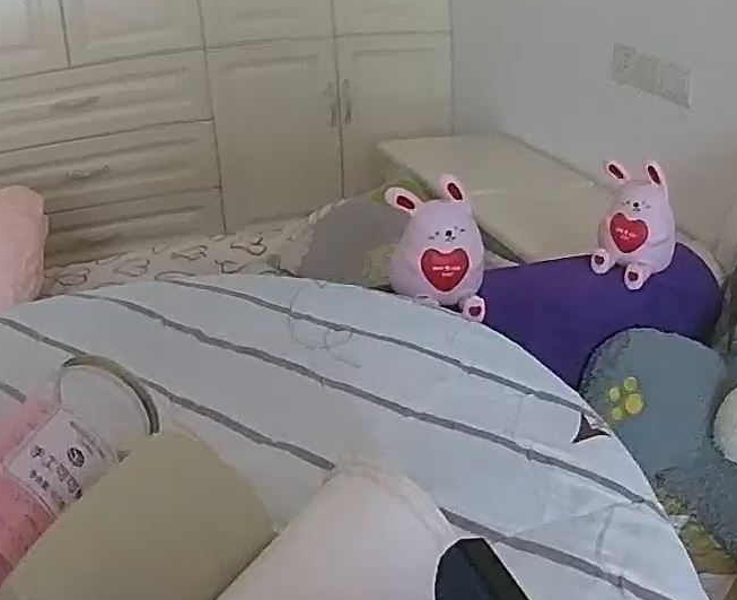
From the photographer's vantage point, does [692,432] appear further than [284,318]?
Yes

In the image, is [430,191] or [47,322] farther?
[430,191]

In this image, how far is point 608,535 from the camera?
0.326 meters

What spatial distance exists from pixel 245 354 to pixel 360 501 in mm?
230

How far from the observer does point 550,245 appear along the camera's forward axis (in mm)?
1272

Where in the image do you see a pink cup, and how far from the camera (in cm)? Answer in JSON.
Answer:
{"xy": [36, 483], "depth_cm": 27.1}

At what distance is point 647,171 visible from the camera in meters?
0.887

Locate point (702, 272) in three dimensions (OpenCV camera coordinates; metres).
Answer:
(0.493, -0.048, 0.935)

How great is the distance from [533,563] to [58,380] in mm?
258

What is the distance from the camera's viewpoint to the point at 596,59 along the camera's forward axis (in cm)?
151.4

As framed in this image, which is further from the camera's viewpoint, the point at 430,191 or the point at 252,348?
the point at 430,191

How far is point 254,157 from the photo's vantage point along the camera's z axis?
2.114m

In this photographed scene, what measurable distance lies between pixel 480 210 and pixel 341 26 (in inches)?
37.06

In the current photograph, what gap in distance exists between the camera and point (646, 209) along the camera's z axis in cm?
88.7

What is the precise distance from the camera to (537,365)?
469 mm

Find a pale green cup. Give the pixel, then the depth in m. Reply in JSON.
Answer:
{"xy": [133, 568], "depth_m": 0.233}

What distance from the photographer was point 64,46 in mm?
1781

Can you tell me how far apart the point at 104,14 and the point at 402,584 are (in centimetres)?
194.7

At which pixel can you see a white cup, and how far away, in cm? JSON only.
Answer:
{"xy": [331, 598], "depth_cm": 23.6}

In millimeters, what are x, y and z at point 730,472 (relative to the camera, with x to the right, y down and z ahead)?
(428, 181, 708)
